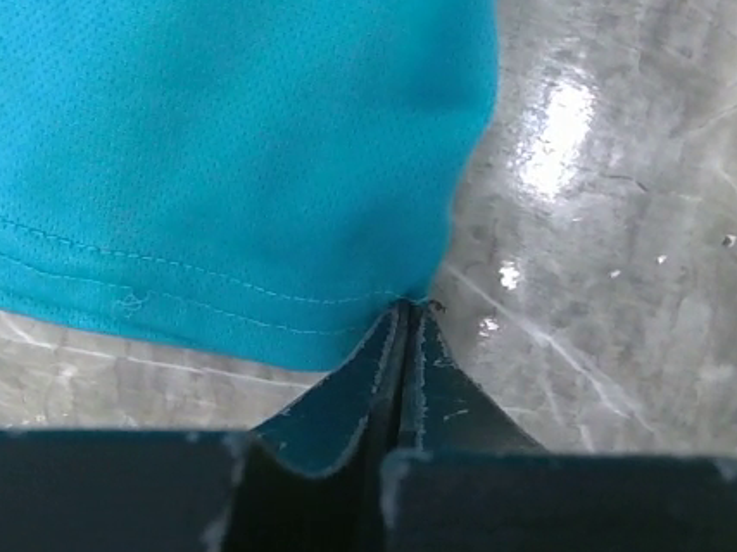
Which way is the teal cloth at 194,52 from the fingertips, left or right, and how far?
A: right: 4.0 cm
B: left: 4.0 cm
B
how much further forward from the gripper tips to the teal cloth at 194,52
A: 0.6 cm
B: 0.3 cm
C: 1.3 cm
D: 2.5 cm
D
